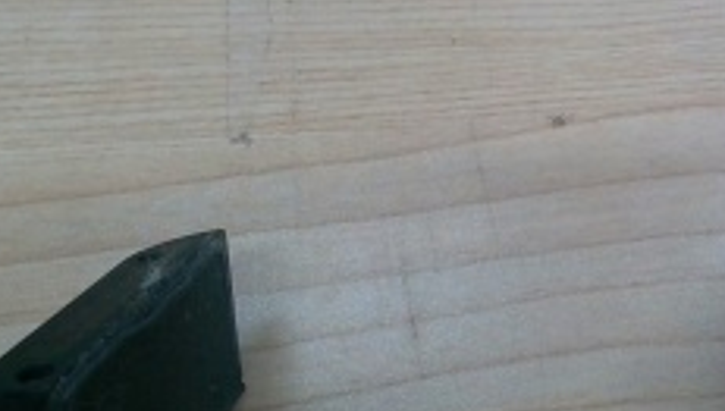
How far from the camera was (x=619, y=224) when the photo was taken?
0.347 feet

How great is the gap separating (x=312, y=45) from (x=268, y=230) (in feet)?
0.13

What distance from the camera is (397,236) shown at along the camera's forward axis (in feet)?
0.36

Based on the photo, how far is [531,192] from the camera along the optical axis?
11.0 centimetres

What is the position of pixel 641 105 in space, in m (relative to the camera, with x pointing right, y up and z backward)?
(0.050, 0.018, -0.116)

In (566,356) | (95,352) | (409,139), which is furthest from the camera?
(409,139)

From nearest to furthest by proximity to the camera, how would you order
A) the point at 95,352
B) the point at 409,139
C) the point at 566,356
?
1. the point at 95,352
2. the point at 566,356
3. the point at 409,139

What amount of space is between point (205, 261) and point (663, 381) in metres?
0.07

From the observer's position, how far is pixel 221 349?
86 millimetres

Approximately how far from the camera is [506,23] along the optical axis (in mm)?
128

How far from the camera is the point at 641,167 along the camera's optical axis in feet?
0.36

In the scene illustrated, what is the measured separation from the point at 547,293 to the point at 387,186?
0.104 feet

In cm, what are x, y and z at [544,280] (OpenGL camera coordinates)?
(2.8, -1.2, -10.3)

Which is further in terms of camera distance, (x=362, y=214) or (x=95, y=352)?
(x=362, y=214)

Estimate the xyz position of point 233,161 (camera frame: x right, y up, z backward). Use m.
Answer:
(-0.021, 0.007, -0.120)

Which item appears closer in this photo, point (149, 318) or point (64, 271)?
point (149, 318)

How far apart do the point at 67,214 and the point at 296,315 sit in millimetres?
43

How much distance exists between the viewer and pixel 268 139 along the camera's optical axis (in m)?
0.12

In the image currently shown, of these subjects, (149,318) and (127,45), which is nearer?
(149,318)

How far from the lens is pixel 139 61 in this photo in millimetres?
133

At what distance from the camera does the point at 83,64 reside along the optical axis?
0.13 metres

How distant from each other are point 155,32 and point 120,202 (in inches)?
1.42
